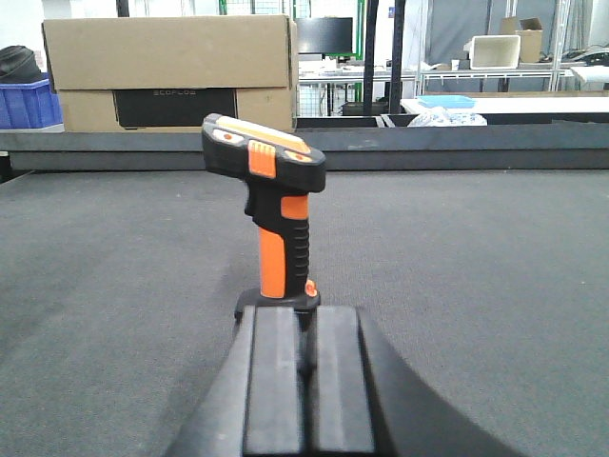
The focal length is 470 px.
From the camera's point of view, which is nearer: the scanner gun seen at x=271, y=224 or point x=579, y=205?
a. point x=579, y=205 b. the scanner gun seen at x=271, y=224
=> b
Which has more distance from the camera: point x=42, y=373 or point x=315, y=407?
a. point x=42, y=373 b. point x=315, y=407
=> a
Is distance camera to point x=24, y=112 smaller than 400 cm?
a. Yes b. No
=> a
Is point x=364, y=185 nearer to the point the photo was taken from than point x=269, y=411?
a. No b. Yes
=> a
